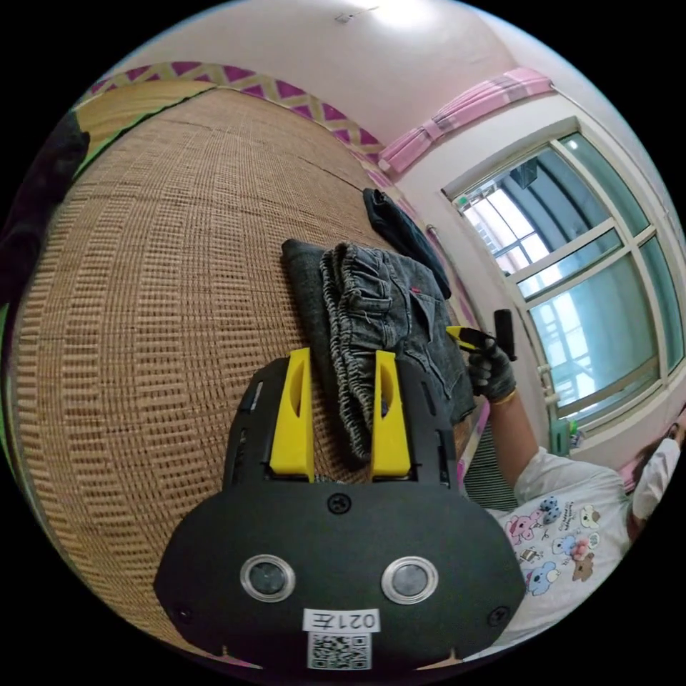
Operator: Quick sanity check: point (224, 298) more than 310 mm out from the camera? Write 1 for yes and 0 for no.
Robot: 0
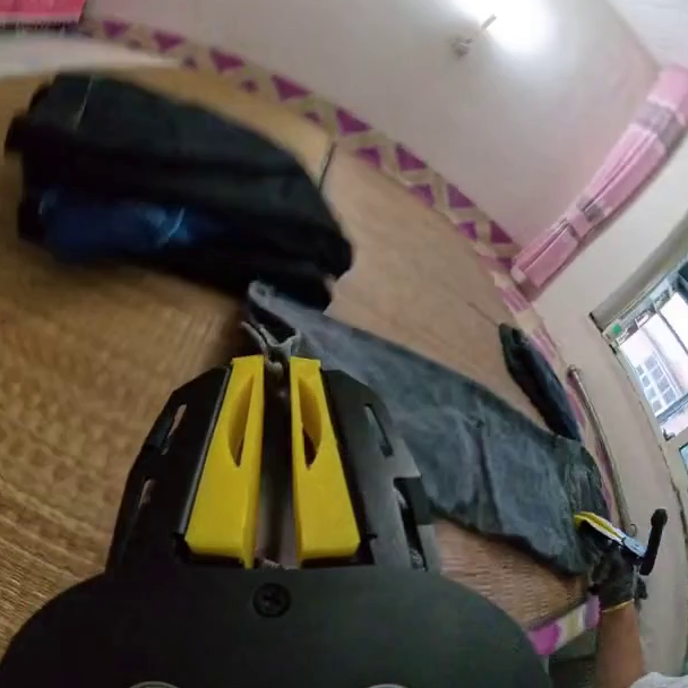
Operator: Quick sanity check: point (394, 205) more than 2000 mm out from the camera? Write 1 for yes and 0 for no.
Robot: 0
